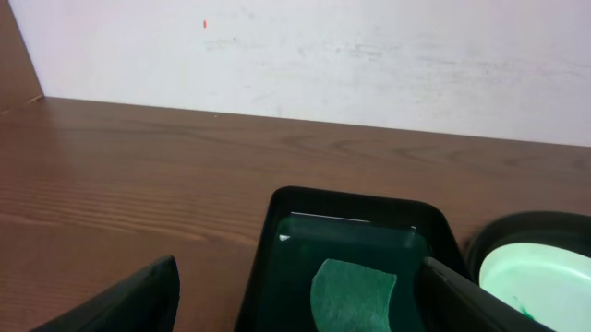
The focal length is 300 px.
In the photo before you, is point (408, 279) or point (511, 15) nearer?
point (408, 279)

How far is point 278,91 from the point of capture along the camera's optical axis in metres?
0.598

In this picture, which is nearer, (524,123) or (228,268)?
(228,268)

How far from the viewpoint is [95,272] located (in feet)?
0.902

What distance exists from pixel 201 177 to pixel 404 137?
386 mm

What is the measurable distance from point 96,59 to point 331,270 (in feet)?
2.042

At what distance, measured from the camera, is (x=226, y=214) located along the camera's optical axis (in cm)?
35.9

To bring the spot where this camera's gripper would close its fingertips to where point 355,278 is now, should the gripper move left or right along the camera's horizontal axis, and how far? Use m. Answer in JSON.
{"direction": "right", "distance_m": 0.050}

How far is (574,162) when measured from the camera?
1.786 ft

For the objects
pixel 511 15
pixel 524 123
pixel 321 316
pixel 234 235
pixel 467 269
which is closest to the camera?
pixel 321 316

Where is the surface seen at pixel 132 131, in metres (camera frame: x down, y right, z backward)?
(-0.063, -0.294, -0.531)

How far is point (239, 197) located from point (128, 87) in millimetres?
412

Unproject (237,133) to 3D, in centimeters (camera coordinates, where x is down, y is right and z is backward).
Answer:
(-6.1, -11.0, -55.4)

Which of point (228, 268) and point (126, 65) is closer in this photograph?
point (228, 268)

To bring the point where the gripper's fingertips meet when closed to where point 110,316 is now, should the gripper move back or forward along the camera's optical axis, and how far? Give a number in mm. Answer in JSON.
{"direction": "back", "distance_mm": 34}

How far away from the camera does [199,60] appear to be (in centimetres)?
57.8

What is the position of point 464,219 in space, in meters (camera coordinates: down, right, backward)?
(0.069, 0.213, -0.382)

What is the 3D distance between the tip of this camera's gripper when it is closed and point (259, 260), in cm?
18.9

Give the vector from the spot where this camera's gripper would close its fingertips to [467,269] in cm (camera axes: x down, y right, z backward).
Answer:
(5.9, 15.3, -17.1)

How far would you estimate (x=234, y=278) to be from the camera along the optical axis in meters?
0.281

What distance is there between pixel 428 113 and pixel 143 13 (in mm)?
572

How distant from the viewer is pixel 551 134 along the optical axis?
60.1 cm

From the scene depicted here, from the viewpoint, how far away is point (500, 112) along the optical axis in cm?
58.5

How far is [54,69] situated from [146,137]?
0.983 feet

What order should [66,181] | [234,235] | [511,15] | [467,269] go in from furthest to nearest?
1. [511,15]
2. [66,181]
3. [234,235]
4. [467,269]

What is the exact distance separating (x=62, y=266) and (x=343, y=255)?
0.886ft

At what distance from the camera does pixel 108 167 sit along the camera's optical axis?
42.9cm
